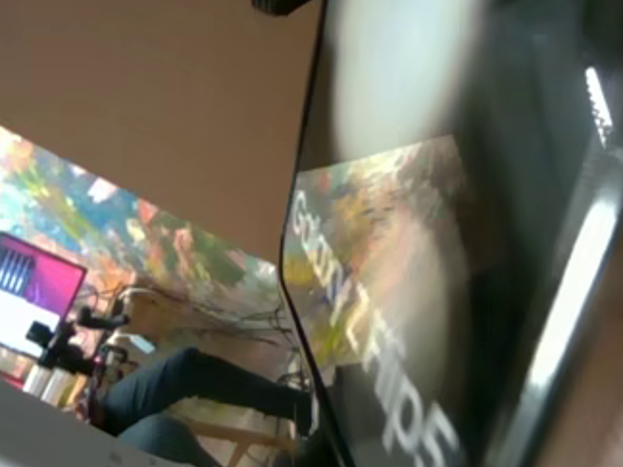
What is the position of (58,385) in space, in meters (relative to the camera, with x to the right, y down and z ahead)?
(-0.819, 0.495, 2.031)

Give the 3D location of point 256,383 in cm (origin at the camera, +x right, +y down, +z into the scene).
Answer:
(-16.5, 46.0, 190.2)

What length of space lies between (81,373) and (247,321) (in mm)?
756

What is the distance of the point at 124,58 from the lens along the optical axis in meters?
0.76

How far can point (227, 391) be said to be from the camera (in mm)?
1831

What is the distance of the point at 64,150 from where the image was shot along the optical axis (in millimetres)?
787

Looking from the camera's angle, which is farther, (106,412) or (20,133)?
(106,412)

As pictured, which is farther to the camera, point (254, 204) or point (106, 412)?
point (106, 412)

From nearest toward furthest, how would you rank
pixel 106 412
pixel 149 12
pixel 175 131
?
1. pixel 149 12
2. pixel 175 131
3. pixel 106 412

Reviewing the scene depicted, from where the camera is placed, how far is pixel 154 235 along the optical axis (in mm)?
2476

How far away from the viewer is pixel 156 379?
1740mm

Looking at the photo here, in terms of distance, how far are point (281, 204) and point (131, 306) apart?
159.1 centimetres

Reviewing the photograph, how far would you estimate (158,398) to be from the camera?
5.746 feet

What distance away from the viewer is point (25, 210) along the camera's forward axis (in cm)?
235.8

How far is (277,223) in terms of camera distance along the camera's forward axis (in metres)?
0.88

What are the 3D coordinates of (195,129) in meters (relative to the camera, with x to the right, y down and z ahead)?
(-0.147, -0.131, 0.803)

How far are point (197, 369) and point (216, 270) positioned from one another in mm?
818

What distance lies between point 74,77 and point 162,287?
6.087 ft

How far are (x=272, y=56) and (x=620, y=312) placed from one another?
1.787 feet

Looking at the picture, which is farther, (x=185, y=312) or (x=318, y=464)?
(x=185, y=312)

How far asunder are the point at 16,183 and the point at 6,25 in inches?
69.08

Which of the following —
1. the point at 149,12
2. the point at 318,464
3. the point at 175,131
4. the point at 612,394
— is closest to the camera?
the point at 318,464

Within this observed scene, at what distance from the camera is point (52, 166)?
7.595 feet
